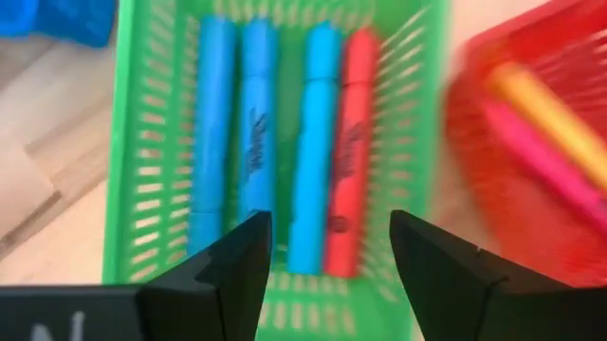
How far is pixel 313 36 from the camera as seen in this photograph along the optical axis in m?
0.142

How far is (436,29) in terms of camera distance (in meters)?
0.104

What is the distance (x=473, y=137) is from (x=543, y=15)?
0.056 meters

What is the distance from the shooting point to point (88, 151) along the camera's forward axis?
0.162 meters

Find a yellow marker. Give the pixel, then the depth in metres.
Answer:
(545,109), 0.145 metres

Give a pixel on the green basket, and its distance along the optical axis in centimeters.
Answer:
(143, 170), 12.0 centimeters

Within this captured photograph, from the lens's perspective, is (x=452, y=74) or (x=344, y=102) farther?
(x=452, y=74)

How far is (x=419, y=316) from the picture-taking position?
0.087 meters

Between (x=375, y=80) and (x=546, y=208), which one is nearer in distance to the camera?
(x=375, y=80)

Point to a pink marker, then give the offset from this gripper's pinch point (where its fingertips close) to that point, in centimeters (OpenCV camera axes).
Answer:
(541, 161), offset (10.6, -2.5, 4.1)

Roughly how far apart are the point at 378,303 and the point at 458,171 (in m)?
0.083

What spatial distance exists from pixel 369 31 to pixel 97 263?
7.21 inches

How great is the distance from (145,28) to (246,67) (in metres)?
0.044

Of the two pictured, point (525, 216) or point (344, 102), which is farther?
point (525, 216)

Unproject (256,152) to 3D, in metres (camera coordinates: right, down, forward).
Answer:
(-0.023, -0.009, 0.143)

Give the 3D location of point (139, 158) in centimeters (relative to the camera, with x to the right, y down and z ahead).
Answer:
(-6.4, -0.6, 11.7)

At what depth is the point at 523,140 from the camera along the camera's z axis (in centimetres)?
14.7

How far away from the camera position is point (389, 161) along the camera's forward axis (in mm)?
131

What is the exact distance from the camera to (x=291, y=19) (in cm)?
14.6

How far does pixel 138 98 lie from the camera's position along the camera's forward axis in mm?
113
